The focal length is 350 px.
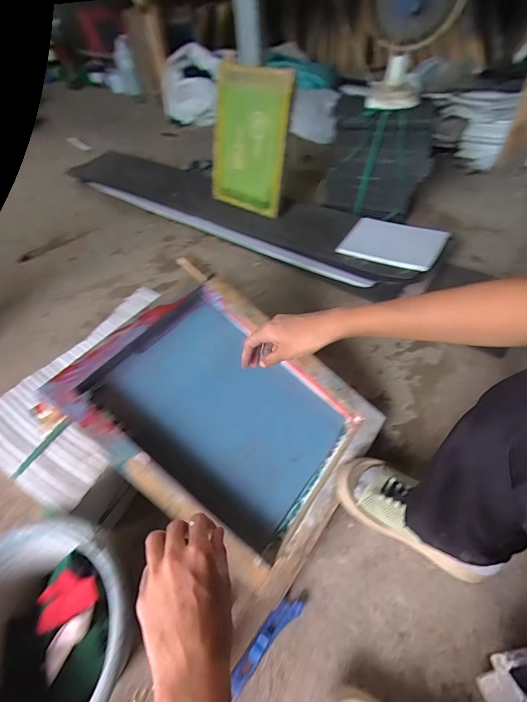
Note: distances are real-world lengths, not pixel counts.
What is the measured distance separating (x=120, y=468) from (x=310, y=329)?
1.159 feet

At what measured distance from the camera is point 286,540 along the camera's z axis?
1.759ft

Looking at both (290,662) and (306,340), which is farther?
(290,662)

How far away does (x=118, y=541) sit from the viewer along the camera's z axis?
22.53 inches

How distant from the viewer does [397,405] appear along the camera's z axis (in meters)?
0.731

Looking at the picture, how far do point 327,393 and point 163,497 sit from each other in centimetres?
34.3

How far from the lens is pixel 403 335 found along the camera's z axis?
0.355 metres

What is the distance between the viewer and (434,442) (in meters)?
0.668

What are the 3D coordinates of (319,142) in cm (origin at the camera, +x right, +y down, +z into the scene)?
(25.9, -97.1, 162.0)

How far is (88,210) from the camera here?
4.322ft

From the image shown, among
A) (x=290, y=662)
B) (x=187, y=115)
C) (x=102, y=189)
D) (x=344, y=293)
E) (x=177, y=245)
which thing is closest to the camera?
(x=290, y=662)

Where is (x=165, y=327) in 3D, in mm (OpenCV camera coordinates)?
(-179, -43, 637)

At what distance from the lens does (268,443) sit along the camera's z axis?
0.630 m

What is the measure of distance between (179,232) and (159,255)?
4.29 inches

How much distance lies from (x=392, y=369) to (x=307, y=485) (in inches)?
12.85

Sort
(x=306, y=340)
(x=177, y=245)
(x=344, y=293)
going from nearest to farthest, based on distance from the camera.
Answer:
(x=306, y=340)
(x=344, y=293)
(x=177, y=245)

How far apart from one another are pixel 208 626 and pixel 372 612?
368 mm

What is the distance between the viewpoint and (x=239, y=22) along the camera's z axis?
97.9cm

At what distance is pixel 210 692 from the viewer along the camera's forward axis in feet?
0.711

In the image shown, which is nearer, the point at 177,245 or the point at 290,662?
the point at 290,662

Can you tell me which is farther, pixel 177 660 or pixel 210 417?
pixel 210 417

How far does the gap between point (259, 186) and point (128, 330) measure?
2.410 feet

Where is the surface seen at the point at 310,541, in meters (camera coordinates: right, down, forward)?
(0.073, 0.296, 0.541)
